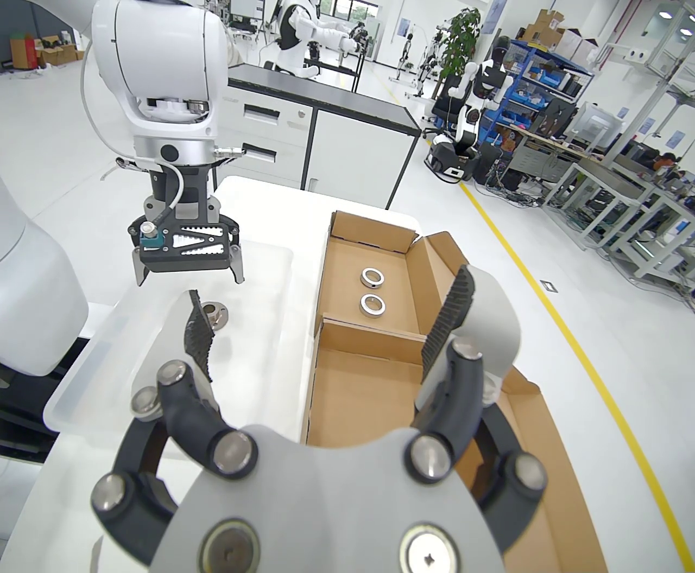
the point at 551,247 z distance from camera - 271.4 cm.
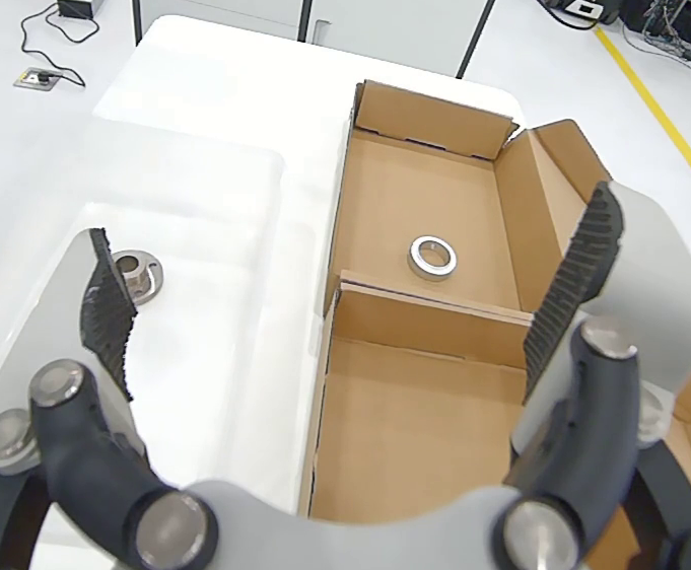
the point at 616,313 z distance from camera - 8.2 cm.
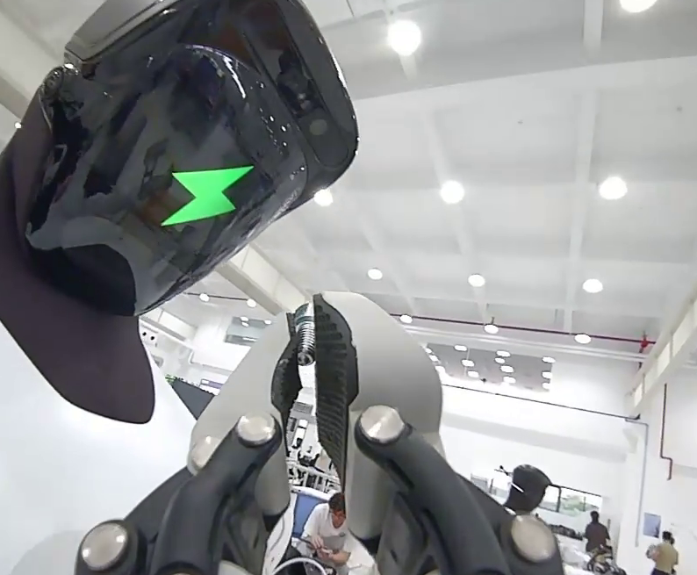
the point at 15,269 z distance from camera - 22.8 cm.
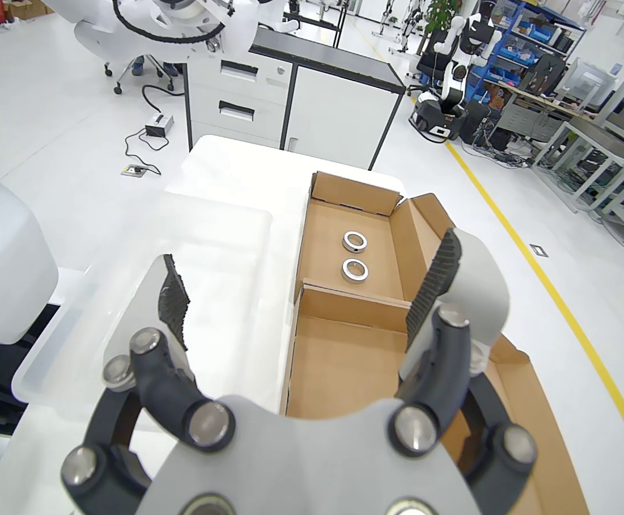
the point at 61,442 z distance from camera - 27.4 cm.
